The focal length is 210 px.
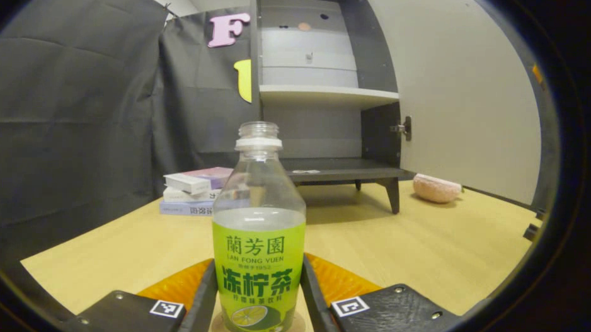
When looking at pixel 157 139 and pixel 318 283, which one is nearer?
pixel 318 283

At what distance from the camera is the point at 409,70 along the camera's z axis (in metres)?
0.369

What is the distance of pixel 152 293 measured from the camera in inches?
2.70

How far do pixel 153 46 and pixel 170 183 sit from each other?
3.676ft

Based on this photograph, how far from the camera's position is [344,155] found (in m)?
0.743

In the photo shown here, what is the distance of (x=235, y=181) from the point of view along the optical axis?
11.6 cm

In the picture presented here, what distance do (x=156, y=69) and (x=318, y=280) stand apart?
1396 millimetres

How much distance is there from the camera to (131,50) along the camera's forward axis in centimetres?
66.1

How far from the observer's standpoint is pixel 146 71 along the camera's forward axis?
81.4 centimetres

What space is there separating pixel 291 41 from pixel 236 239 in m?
0.832

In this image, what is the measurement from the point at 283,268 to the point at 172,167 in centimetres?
107.7

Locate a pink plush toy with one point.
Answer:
(437, 188)

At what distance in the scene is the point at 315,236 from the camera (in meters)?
0.412

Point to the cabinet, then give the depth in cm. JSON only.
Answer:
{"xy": [320, 77], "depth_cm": 70.6}

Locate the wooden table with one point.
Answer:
(418,254)

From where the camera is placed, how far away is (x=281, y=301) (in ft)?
0.341

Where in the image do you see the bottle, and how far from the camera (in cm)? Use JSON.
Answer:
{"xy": [259, 240], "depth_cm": 10.0}

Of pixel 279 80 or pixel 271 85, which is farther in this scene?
pixel 279 80

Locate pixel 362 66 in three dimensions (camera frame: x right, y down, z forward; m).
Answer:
(0.274, -0.411, 0.646)

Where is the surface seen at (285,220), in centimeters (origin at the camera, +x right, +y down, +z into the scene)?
(-0.5, 3.5, 11.0)

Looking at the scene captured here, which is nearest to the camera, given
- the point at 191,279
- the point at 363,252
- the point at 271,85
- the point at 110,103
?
the point at 191,279
